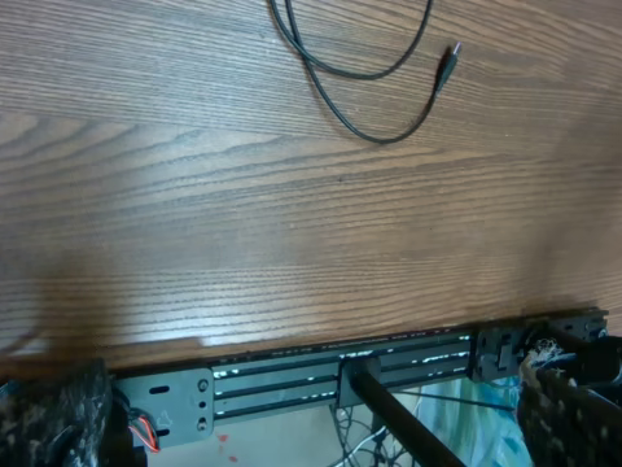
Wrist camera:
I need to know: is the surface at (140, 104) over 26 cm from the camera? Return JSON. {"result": true}
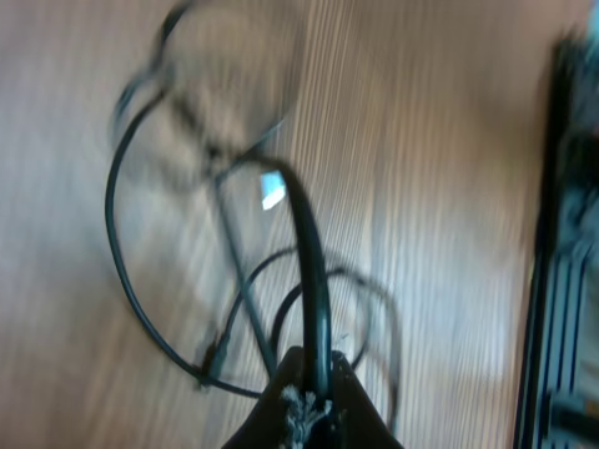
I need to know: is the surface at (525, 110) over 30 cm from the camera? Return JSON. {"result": true}
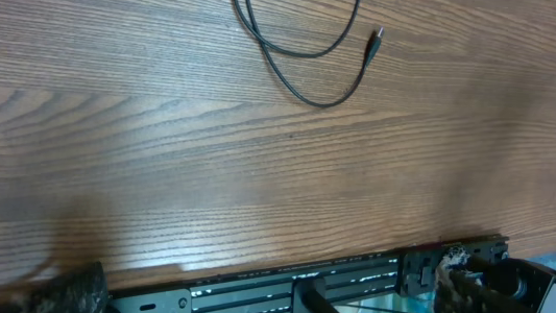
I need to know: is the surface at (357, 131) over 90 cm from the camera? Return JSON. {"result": false}
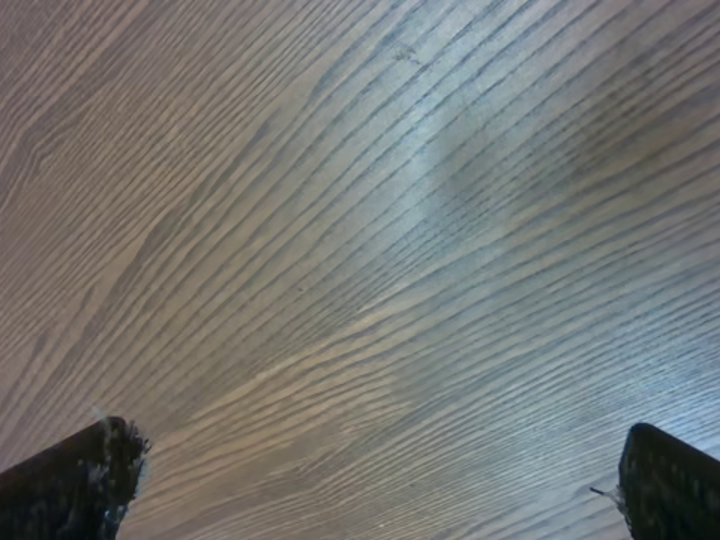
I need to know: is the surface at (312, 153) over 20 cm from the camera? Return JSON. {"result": true}
